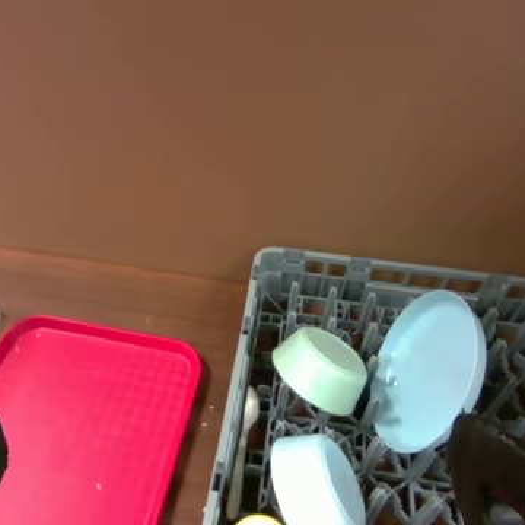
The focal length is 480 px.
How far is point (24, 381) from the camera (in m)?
0.65
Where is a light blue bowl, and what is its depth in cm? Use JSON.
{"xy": [426, 385], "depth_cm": 53.4}
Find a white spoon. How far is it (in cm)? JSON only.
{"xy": [251, 403], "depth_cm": 58.4}
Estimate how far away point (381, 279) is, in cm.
69.4
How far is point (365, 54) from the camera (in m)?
0.49
